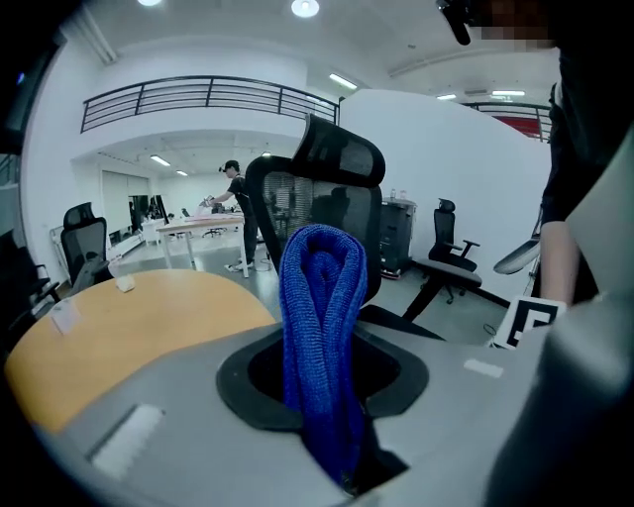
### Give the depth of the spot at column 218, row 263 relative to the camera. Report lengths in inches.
87.0 inches, roughly.

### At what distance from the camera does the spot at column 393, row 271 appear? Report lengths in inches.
It's roughly 75.2 inches from the lens.

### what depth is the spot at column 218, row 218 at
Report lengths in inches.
63.5 inches or so.

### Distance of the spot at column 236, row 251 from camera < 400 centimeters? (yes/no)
yes

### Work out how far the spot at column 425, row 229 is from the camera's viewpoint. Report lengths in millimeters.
Depth: 2057 millimeters.

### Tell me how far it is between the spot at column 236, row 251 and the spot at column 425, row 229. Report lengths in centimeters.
The distance is about 346.8 centimeters.

